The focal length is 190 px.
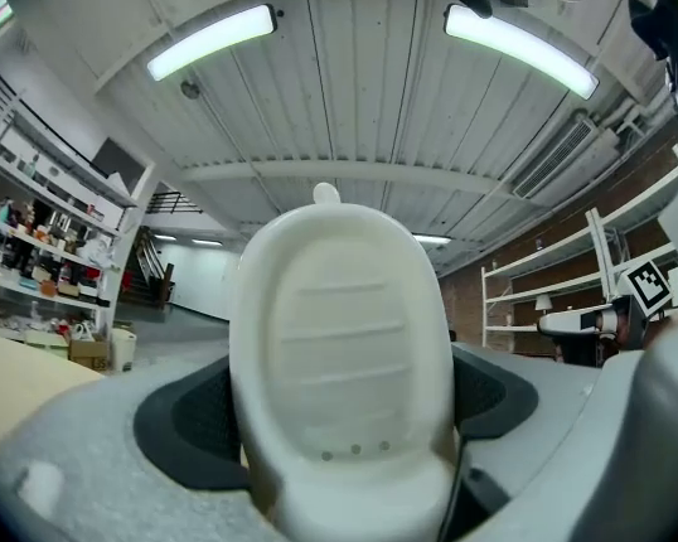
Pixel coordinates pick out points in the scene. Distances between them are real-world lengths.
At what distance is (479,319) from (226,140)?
17.461 feet

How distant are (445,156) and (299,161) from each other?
1768 mm

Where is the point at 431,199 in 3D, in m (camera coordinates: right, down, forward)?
(1.415, -1.073, 2.598)

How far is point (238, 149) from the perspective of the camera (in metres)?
1.948

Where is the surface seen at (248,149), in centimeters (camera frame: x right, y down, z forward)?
(-115.6, -152.2, 200.5)

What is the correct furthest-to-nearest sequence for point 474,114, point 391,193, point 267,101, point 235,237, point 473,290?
1. point 235,237
2. point 473,290
3. point 391,193
4. point 267,101
5. point 474,114

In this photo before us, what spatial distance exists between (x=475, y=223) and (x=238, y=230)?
198.69 inches

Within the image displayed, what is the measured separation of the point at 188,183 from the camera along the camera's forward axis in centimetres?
255.2

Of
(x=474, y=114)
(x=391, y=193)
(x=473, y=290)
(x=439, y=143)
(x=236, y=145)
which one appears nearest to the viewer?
(x=474, y=114)

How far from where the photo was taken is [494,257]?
3129 mm

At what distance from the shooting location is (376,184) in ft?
8.125

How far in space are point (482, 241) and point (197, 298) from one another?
716.2 cm

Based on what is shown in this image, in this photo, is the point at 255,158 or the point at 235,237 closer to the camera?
the point at 255,158

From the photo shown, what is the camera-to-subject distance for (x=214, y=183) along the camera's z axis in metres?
2.702

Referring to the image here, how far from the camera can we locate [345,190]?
2713mm

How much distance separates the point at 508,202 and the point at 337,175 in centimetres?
265.6

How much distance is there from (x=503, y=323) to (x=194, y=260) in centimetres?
723.5

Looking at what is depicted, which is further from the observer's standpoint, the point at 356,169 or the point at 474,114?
the point at 356,169

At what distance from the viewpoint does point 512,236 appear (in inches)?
101.35

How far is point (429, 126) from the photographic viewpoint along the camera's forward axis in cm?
144.6

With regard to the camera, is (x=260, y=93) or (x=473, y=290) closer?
(x=260, y=93)

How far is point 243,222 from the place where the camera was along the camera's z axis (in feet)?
13.746

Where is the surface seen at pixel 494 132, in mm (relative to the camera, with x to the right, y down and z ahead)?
(1553, -1344, 1273)
